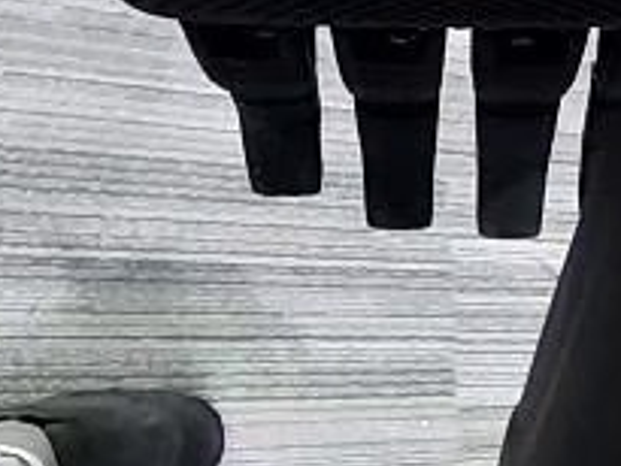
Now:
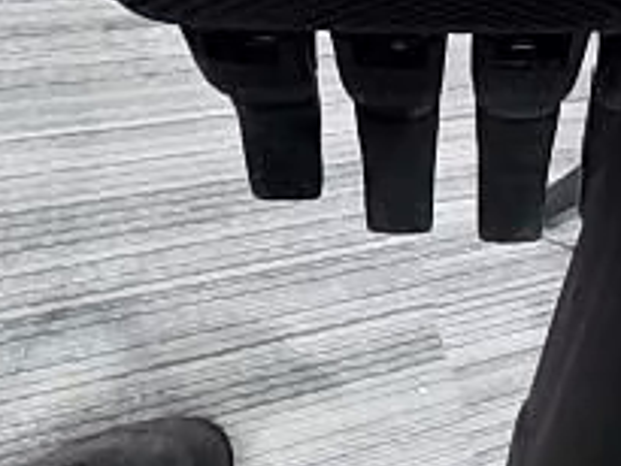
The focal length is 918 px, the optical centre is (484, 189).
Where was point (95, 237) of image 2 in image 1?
[141, 194]
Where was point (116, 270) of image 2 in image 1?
[153, 232]
